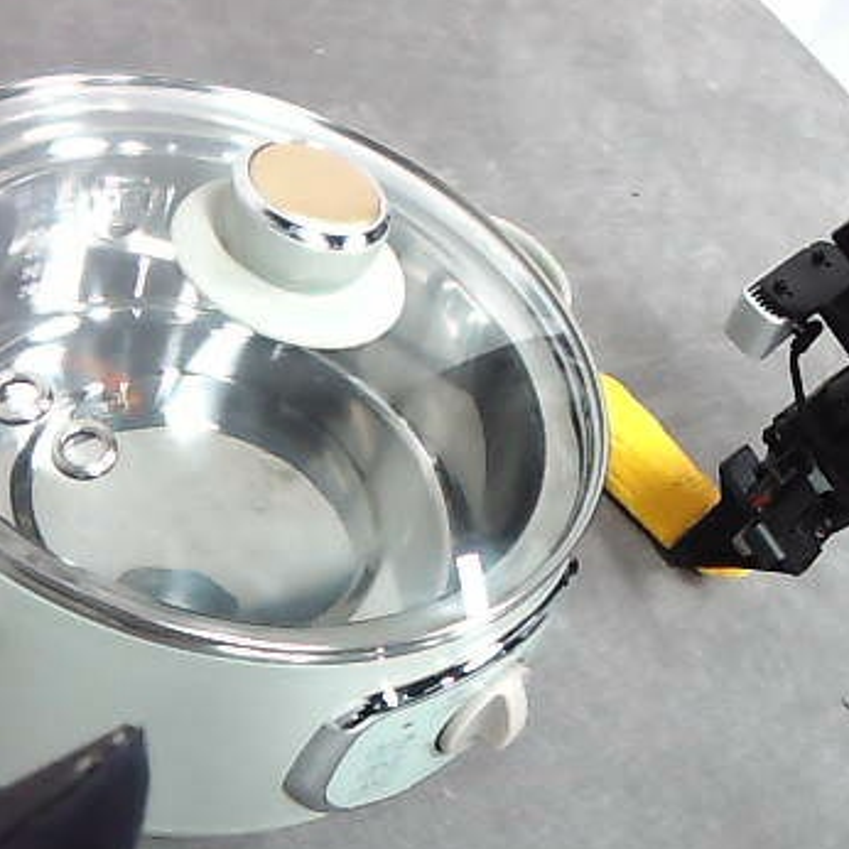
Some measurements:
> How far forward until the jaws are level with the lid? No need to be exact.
0.33 meters
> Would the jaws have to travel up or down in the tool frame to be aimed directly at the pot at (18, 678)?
down
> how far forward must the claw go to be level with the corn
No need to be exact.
0.42 meters
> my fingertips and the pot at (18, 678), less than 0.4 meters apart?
yes
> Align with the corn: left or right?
right
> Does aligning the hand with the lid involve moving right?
no
